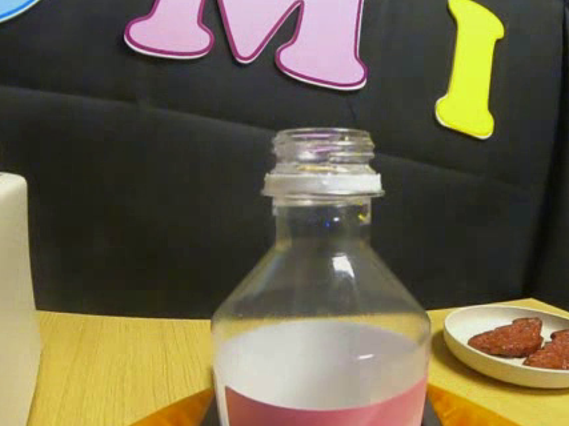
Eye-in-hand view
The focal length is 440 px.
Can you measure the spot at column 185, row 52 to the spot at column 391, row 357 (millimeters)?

Going straight from the spot at column 185, row 52 to the spot at column 391, row 357 covers 478 mm.

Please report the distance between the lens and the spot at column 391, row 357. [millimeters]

From the viewpoint of this photo, the spot at column 391, row 357 is 99 mm away.

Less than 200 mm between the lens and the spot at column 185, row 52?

No.

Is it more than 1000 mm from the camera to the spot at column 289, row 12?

No.

